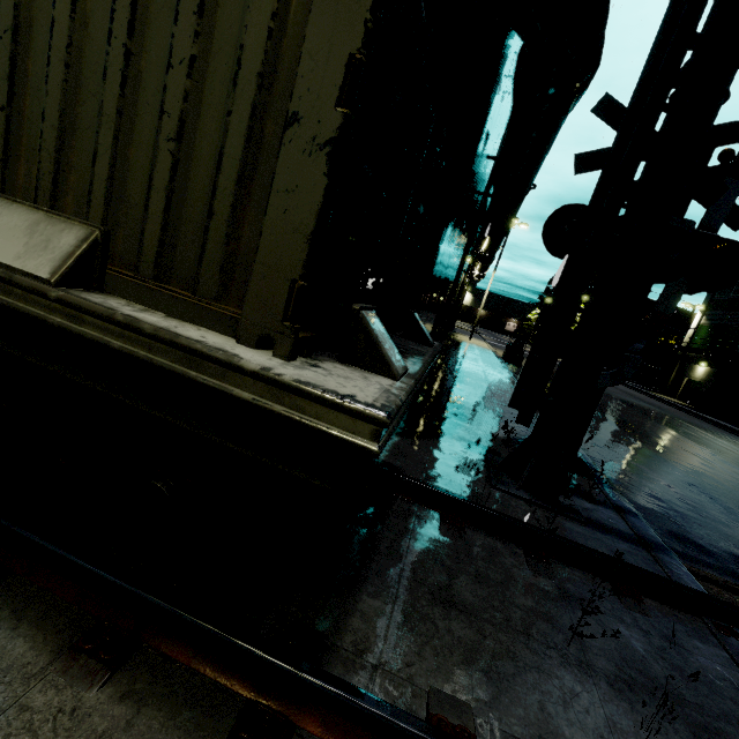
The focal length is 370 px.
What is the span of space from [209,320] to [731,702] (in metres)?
3.85

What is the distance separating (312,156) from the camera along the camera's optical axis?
120cm

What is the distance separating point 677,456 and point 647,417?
28.0 feet

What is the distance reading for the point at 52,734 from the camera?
1.32m

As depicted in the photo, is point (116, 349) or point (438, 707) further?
point (438, 707)

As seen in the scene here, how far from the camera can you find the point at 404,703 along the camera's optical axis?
1.77 metres

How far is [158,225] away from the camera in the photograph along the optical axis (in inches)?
56.4

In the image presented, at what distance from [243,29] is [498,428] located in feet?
22.3

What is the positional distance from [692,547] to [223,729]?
20.6ft

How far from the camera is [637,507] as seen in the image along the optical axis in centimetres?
596

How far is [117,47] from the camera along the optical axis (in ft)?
4.50

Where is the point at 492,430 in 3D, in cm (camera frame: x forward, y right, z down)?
(680, 226, 112)

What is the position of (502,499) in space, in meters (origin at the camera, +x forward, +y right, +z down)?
(4.18, 1.51, 1.47)

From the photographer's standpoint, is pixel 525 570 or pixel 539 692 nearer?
pixel 539 692

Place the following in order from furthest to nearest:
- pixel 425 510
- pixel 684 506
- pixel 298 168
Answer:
pixel 684 506 > pixel 425 510 > pixel 298 168

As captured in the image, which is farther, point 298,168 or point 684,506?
point 684,506

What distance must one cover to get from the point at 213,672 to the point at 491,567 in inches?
84.4

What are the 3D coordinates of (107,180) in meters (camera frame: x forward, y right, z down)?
(1.46, -1.03, -0.75)

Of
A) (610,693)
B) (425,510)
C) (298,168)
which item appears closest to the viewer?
(298,168)

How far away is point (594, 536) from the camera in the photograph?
13.1 feet

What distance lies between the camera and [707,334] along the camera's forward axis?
36500 millimetres

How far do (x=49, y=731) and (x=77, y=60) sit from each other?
251 centimetres

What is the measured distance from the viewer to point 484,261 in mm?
23453
